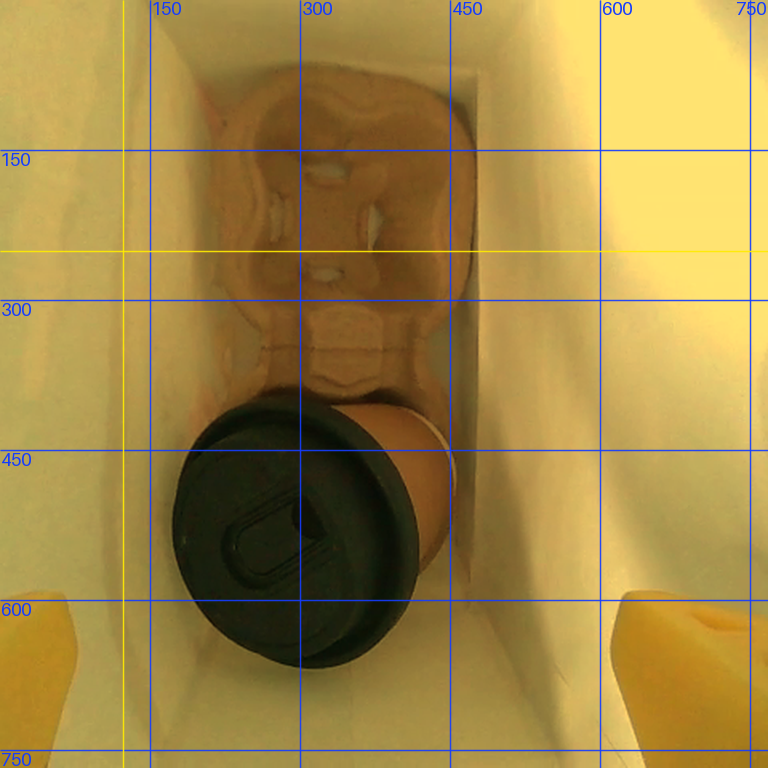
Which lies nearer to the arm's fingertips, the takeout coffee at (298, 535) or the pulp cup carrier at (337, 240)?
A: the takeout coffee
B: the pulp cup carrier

A

